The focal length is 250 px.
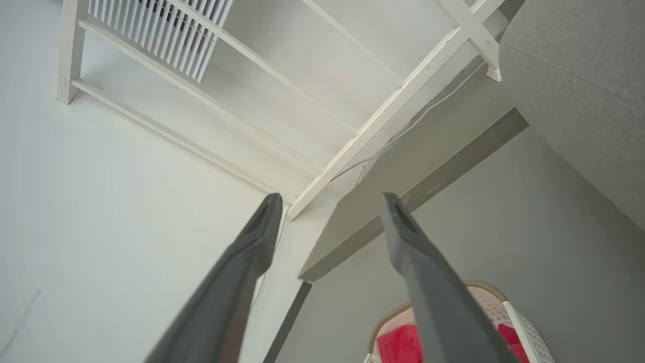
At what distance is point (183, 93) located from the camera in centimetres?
83.4

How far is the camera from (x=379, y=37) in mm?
810

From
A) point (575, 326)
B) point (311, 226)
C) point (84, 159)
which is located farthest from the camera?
point (311, 226)

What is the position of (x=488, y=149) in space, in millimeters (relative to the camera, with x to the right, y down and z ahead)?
(408, -73, 606)

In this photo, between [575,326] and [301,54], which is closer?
[575,326]

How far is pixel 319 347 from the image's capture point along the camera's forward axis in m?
0.78

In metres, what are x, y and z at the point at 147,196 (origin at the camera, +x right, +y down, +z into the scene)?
(-0.575, 0.058, 0.786)

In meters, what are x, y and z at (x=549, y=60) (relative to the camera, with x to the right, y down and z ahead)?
(0.233, -0.123, 0.245)

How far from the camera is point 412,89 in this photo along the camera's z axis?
66.1 cm

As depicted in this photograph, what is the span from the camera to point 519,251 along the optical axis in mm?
450

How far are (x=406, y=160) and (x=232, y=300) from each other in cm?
78.9

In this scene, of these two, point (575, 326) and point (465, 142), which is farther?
point (465, 142)

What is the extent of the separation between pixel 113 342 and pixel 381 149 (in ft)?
3.69

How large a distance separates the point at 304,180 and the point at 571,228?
79.4cm

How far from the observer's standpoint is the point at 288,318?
990 mm

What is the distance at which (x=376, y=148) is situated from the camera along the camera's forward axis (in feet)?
3.27

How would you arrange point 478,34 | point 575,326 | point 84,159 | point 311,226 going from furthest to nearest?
point 311,226 > point 84,159 > point 478,34 > point 575,326

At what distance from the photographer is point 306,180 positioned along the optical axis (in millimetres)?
1018

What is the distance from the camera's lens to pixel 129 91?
2.514 feet

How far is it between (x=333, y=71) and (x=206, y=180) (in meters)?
0.59

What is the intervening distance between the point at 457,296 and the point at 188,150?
0.93m

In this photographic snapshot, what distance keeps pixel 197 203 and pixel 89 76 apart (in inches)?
19.99

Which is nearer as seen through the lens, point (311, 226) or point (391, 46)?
point (391, 46)
